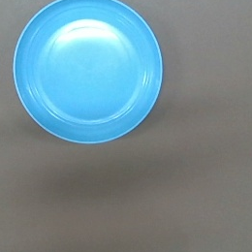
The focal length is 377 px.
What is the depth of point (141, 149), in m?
0.550
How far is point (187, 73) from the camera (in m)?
0.525
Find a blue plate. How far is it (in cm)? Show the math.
Pixel: (89, 68)
Endpoints: (13, 69), (163, 69)
Size in the image = 163 - 13 = 150 px
Physical size ≈ 19.9 cm
Depth = focal length * physical size / size in the image = 377 * 19.9 / 150 = 50.0 cm
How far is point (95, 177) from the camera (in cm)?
55.9
